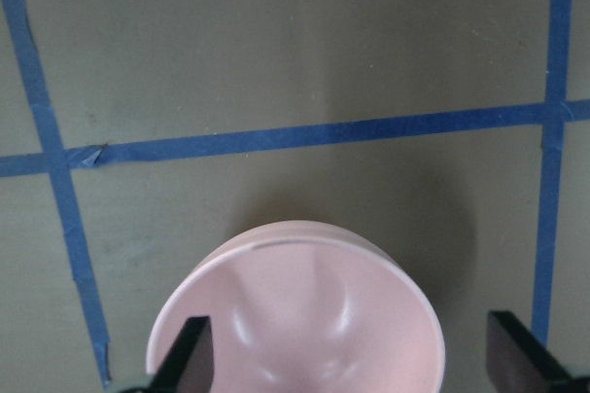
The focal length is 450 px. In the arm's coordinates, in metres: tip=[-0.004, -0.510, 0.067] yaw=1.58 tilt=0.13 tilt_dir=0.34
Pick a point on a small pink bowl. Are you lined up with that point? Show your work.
Small pink bowl: pixel (314, 310)
Spot straight below the gripper: (333, 256)
Gap right in the image ~ -0.009 m
Gap up in the image ~ -0.034 m
Image right, in the arm's axes = (cos(yaw), sin(yaw)) = (cos(1.58), sin(1.58)) = (-0.009, 1.000)
Image up, in the arm's axes = (-sin(yaw), cos(yaw)) = (-1.000, -0.009)
Move = gap right * image right + gap up * image up = -0.009 * (-0.009, 1.000) + (-0.034) * (-1.000, -0.009) = (0.034, -0.009) m
Target = tip + move = (-0.004, -0.510) + (0.034, -0.009) = (0.030, -0.519) m
Distance to move = sqrt(0.034**2 + (-0.009)**2) = 0.035 m
Lined up (within 0.02 m)? 0.035 >= 0.02, so no
